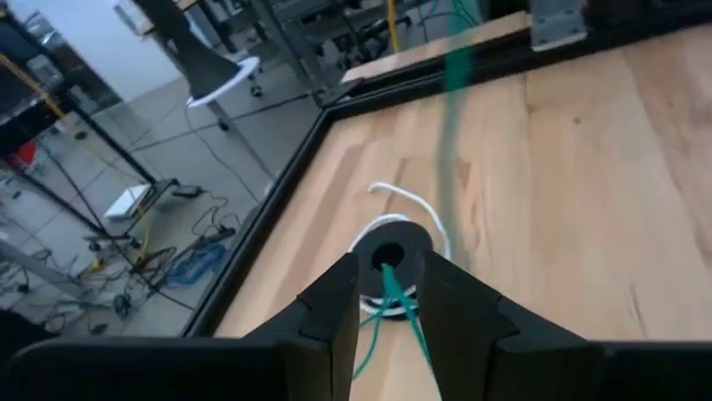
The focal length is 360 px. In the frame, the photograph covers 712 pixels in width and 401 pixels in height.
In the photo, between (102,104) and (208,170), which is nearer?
(208,170)

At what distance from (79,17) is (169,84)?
120.9 cm

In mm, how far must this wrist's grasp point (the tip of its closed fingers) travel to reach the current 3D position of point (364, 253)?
166

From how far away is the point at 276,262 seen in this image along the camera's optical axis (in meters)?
0.370

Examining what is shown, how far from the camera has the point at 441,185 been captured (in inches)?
13.41

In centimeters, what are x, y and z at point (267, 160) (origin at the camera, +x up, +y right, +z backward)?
(28.0, -59.5, -234.7)

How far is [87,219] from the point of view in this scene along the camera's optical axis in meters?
2.319

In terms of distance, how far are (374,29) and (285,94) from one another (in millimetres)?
988

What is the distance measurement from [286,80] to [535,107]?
133.33 inches

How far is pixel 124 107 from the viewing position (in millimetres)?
5327

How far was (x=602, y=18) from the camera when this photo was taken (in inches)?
14.50

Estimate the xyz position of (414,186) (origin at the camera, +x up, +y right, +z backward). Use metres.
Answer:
(0.017, 0.055, -0.357)

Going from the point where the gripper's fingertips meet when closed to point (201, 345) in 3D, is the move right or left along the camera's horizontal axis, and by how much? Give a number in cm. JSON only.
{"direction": "left", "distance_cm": 2.5}

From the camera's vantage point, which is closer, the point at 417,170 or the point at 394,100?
the point at 417,170

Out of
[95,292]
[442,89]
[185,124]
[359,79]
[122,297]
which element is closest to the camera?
[442,89]

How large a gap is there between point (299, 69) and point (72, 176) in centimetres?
278.4

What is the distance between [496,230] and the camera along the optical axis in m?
0.276

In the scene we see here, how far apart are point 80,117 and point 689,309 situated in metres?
2.835

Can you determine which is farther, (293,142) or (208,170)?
(208,170)

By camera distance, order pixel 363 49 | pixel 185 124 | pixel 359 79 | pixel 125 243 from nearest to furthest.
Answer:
pixel 359 79
pixel 125 243
pixel 363 49
pixel 185 124

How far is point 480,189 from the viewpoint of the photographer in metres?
0.314

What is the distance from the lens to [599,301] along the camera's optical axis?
209 millimetres

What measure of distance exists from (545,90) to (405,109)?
0.168m

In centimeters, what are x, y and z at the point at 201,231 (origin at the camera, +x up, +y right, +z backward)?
(-15.7, -91.4, -209.1)

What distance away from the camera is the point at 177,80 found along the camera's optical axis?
16.768 feet

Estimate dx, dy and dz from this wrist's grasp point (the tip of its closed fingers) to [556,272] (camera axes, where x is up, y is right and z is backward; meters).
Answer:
(-0.025, 0.118, -0.123)

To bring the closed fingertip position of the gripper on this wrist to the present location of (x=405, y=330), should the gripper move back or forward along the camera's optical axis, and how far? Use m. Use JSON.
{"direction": "forward", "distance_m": 0.142}
